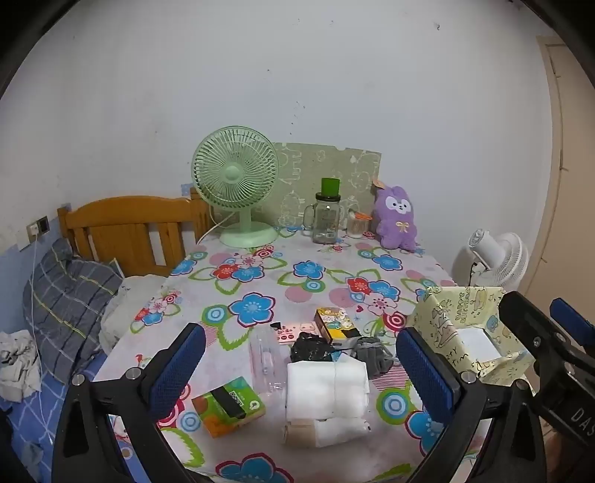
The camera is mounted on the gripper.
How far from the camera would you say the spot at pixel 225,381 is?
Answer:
25.8cm.
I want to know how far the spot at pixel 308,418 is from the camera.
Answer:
20.7cm.
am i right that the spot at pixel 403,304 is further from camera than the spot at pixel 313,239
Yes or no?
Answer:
No.
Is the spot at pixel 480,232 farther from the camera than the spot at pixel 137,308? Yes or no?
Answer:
Yes.
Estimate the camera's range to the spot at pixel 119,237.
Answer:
75.0cm.
